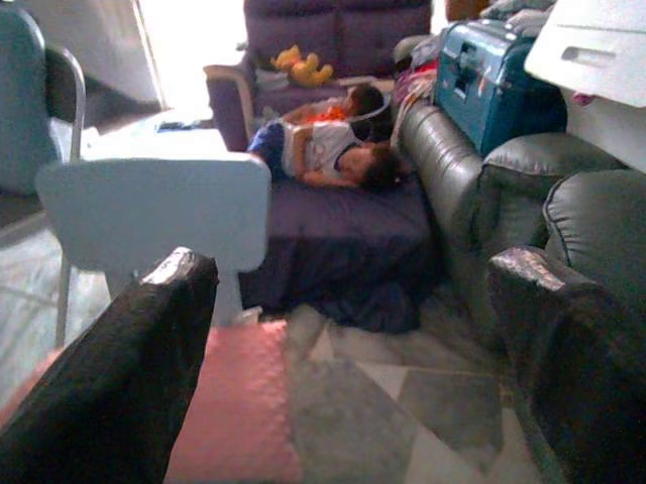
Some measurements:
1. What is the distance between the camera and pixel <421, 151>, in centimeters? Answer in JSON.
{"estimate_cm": 127.7}
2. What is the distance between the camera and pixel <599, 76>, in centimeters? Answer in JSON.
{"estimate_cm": 62.0}
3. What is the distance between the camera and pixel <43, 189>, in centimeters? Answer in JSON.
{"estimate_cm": 62.6}
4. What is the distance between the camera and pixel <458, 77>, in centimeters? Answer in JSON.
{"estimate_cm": 116.3}
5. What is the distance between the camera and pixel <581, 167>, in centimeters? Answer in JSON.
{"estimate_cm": 69.7}
